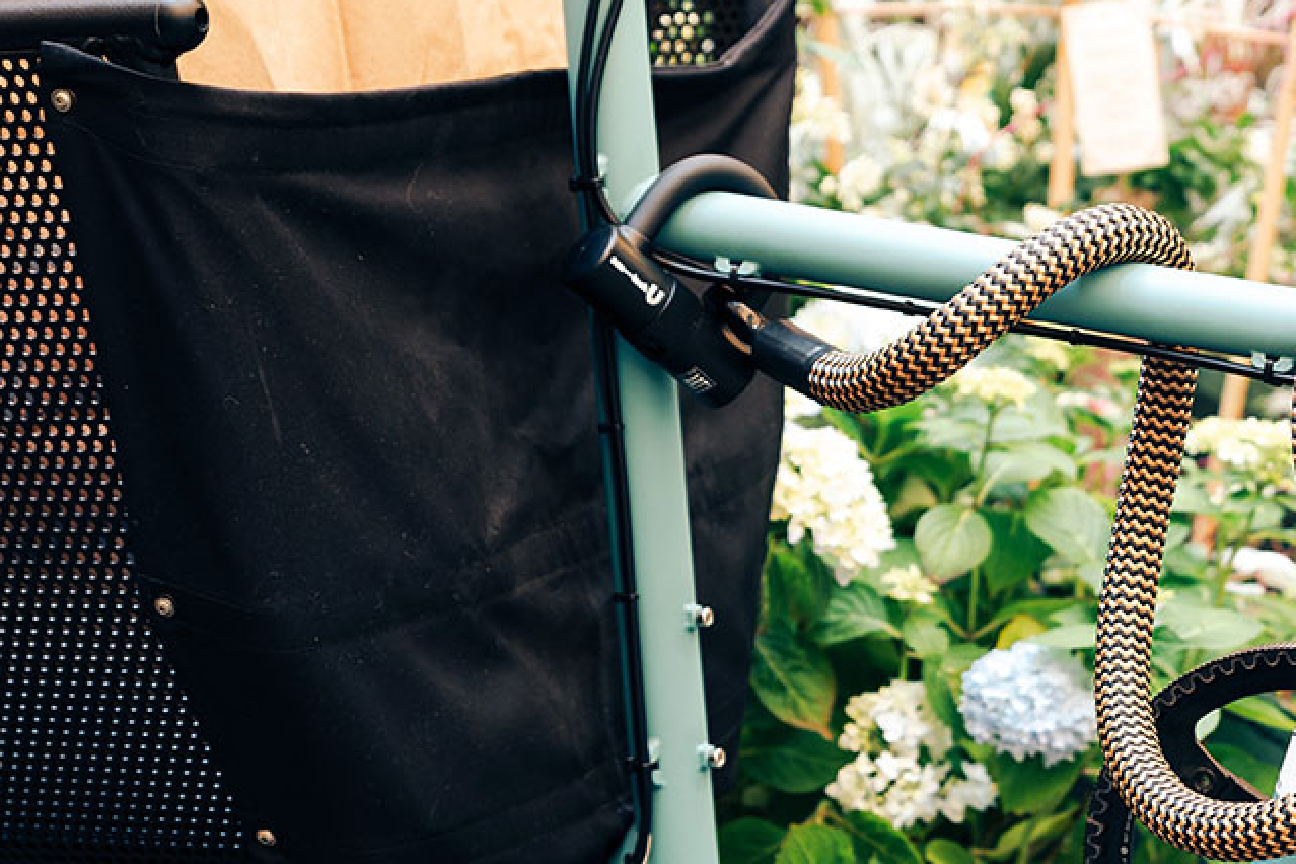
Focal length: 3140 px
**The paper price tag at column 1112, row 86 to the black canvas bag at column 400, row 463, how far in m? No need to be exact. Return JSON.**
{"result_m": 0.8}

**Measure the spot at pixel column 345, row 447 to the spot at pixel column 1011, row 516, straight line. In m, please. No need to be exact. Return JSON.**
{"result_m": 0.5}

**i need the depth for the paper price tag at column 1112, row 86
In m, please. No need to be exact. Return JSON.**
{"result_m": 2.0}

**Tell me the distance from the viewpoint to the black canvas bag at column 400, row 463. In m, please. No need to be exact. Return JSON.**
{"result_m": 1.3}

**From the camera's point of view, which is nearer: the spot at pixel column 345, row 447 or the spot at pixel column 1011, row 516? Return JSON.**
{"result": "spot at pixel column 345, row 447"}

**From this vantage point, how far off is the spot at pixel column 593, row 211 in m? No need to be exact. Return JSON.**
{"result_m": 1.3}

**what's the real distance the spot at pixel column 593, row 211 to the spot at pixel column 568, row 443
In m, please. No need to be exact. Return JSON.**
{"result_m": 0.1}

